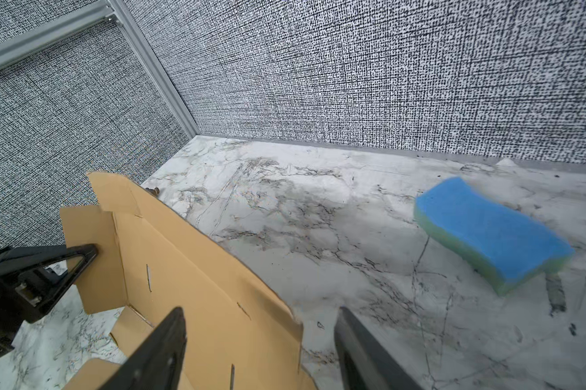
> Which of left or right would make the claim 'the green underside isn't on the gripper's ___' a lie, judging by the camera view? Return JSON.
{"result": "right"}
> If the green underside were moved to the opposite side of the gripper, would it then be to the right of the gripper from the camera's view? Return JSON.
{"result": "no"}
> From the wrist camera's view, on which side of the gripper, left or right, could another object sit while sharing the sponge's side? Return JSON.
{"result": "right"}
